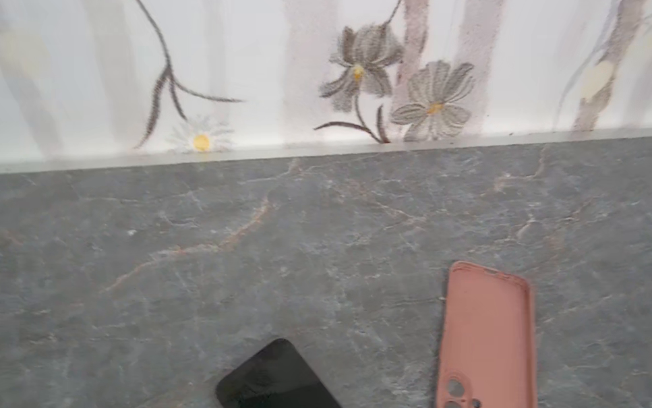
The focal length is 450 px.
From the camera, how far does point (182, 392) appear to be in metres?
0.336

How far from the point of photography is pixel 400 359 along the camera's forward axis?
0.365m

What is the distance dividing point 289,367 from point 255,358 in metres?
0.027

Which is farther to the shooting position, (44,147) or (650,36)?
(650,36)

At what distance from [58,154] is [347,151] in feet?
1.118

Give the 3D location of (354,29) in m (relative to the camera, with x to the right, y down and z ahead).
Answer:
(0.030, -0.171, 0.497)

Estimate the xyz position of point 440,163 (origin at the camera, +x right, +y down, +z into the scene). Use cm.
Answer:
(13.4, -4.2, 53.7)

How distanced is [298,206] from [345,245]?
68mm

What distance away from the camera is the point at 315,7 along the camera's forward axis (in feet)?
1.561

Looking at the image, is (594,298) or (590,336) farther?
(594,298)

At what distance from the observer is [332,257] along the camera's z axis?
43.3cm

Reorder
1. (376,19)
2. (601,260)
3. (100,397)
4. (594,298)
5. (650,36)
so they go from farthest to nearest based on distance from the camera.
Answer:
(650,36)
(376,19)
(601,260)
(594,298)
(100,397)

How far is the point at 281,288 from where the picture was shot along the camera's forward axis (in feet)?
1.332

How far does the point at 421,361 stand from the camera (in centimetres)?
36.6

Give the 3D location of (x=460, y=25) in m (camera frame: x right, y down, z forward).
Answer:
(0.146, -0.180, 0.514)

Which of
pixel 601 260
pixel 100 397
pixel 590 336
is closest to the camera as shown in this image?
pixel 100 397

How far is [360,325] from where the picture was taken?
0.385 meters

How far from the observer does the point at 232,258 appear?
42.7 centimetres

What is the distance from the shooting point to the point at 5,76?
1.519 feet

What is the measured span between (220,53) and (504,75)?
1.092 feet

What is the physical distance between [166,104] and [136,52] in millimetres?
60

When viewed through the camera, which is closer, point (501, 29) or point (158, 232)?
point (158, 232)

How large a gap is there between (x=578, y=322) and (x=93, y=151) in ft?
1.761
